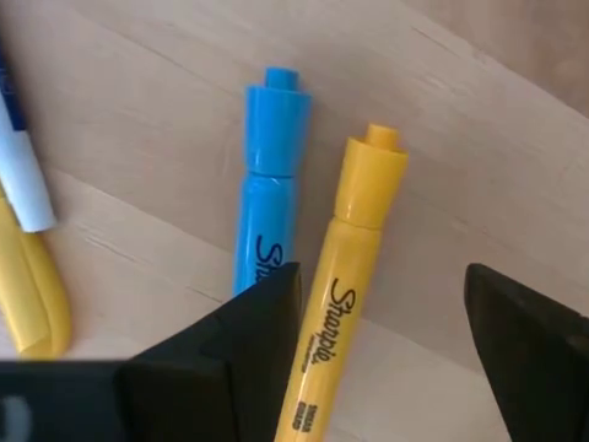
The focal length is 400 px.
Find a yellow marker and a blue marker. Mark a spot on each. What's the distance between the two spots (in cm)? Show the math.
Yellow marker: pixel (344, 283), depth: about 11.7 cm
Blue marker: pixel (269, 184), depth: about 10.9 cm
Gap across the image: about 3.5 cm
Depth gap = 11.7 - 10.9 = 0.8 cm
Straight-line distance = sqrt(gap across the image^2 + depth gap^2) = sqrt(3.5^2 + 0.8^2) = 3.6 cm
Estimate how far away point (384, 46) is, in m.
0.113
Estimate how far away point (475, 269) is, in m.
0.100
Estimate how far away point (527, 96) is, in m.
0.117
